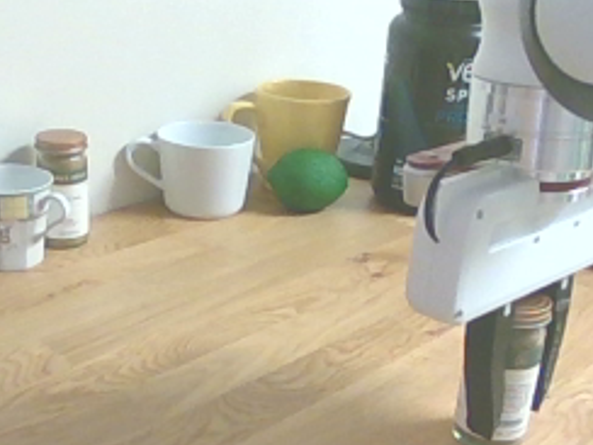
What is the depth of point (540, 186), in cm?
54.2
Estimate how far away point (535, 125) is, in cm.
51.9
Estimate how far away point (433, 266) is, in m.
0.521
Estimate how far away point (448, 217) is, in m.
0.511
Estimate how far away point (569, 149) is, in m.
0.521
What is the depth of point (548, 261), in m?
0.572
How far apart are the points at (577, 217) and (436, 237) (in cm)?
11.9
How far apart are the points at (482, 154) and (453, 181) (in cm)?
2.5
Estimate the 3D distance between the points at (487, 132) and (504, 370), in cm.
15.0
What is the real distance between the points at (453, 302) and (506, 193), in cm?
6.7
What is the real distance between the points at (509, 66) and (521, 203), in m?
0.076
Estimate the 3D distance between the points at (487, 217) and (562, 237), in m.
0.086
